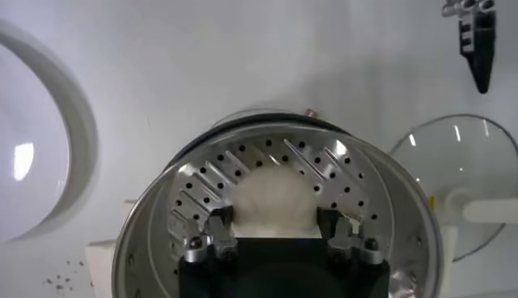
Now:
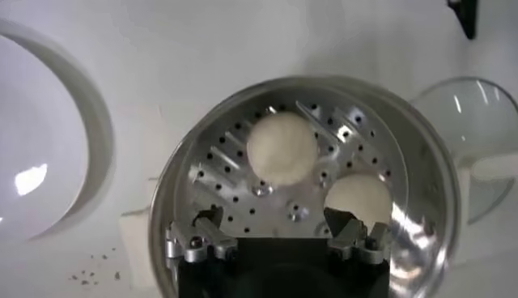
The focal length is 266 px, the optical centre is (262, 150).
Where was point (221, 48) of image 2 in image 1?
[216, 64]
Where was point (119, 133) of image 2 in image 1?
[104, 141]
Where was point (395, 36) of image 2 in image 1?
[399, 64]
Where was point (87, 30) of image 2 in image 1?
[77, 33]
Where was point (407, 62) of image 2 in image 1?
[409, 93]
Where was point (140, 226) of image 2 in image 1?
[105, 257]
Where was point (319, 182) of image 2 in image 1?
hidden
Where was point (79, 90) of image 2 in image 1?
[65, 94]
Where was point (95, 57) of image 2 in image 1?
[84, 62]
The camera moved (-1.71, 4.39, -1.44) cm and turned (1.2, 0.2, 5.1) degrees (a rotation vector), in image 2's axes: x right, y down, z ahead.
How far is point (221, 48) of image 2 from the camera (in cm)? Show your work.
Match in image 1: (216, 64)
Lens distortion: small
With the camera's turn undone = (216, 64) rotated by (-1.2, -0.2, -5.1) degrees = (208, 74)
Shift in y = 74 - 48 = 26 px
Pixels from centre = 74 - 150 = -76 px
Depth = (focal length * move down - pixels from centre * move ahead) / shift = (266 * 4.39 - (-76) * (-1.44)) / 26 = (1167.74 - 109.44) / 26 = 1058.3 / 26 = 40.7 cm
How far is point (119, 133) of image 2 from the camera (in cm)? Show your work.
Match in image 1: (104, 141)
Lens distortion: small
With the camera's turn undone = (104, 141) rotated by (-1.2, -0.2, -5.1) degrees = (103, 161)
Shift in y = 161 - 133 = 28 px
Pixels from centre = 161 - 150 = 11 px
Depth = (focal length * move down - pixels from centre * move ahead) / shift = (266 * 4.39 - 11 * (-1.44)) / 28 = (1167.74 - (-15.84)) / 28 = 1183.58 / 28 = 42.3 cm
